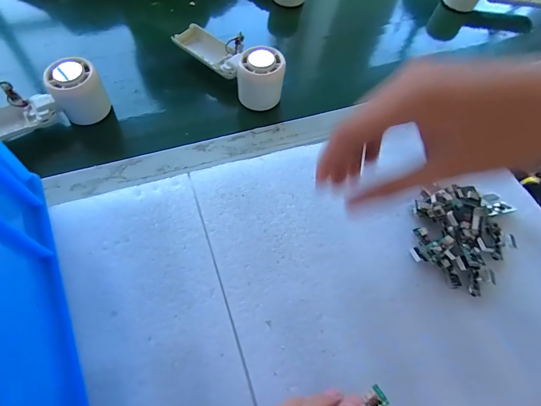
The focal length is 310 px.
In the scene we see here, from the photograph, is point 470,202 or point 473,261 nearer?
point 473,261

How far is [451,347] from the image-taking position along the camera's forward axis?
0.264 meters

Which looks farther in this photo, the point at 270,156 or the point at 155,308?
the point at 270,156

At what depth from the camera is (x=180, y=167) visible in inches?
13.27

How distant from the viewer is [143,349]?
225 mm

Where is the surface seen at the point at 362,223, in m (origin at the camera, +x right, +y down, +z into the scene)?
(0.085, 0.020, 0.306)

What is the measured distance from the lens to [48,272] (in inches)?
8.80

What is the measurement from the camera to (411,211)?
0.308m

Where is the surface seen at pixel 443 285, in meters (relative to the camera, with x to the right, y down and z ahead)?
(0.146, 0.070, 0.282)

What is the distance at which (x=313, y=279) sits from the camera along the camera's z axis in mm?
267

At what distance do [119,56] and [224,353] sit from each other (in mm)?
934

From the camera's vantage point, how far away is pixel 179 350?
0.746 ft

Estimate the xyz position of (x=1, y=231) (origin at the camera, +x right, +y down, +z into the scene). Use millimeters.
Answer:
(-166, 18, 177)

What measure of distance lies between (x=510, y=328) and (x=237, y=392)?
228 mm

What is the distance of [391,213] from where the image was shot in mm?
312

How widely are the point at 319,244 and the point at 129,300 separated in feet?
0.544

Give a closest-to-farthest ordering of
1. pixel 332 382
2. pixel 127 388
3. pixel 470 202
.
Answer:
1. pixel 127 388
2. pixel 332 382
3. pixel 470 202

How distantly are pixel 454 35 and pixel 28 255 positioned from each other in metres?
0.746

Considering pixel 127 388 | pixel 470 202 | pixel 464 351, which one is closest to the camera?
pixel 127 388

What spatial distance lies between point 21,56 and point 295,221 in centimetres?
83.0

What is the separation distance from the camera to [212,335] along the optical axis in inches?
9.26

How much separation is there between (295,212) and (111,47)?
87.0 centimetres

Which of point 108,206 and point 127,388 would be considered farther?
point 108,206
